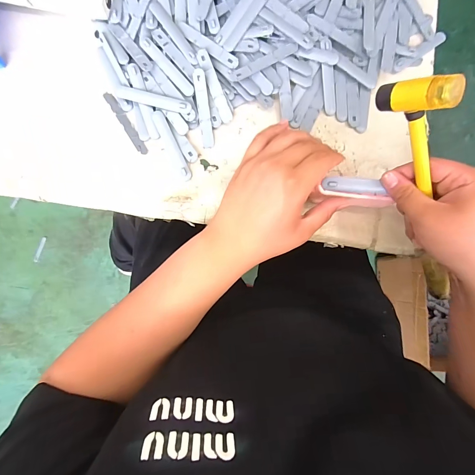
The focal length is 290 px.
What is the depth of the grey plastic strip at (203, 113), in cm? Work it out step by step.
Opposite edges: (198, 68), (209, 148)
Real size ≈ 10.2 cm
Size in pixels = √((209 - 198)² + (148 - 68)²) = 81 px
Distance = focal length × real size / size in pixels = 290 × 10.2 / 81 = 36.5 cm
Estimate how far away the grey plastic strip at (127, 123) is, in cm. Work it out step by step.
Opposite edges: (106, 92), (145, 154)
Real size ≈ 9.1 cm
Size in pixels = √((145 - 106)² + (154 - 92)²) = 73 px
Distance = focal length × real size / size in pixels = 290 × 9.1 / 73 = 36.2 cm
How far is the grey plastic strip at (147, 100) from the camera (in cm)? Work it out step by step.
Opposite edges: (113, 90), (191, 109)
Real size ≈ 10.0 cm
Size in pixels = √((191 - 113)² + (109 - 90)²) = 80 px
Distance = focal length × real size / size in pixels = 290 × 10.0 / 80 = 36.2 cm
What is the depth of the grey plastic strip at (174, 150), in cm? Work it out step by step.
Opposite edges: (154, 111), (186, 180)
Real size ≈ 9.6 cm
Size in pixels = √((186 - 154)² + (180 - 111)²) = 76 px
Distance = focal length × real size / size in pixels = 290 × 9.6 / 76 = 36.6 cm
